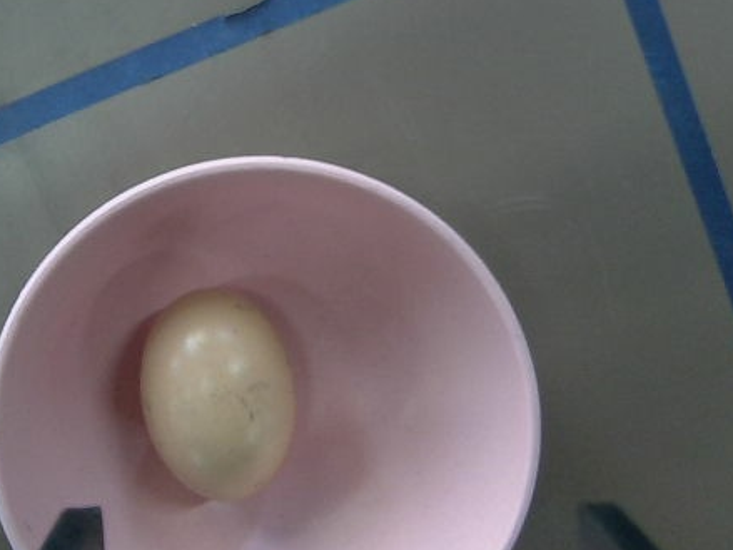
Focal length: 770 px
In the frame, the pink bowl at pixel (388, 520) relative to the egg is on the right.
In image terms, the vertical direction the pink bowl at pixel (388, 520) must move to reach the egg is up.
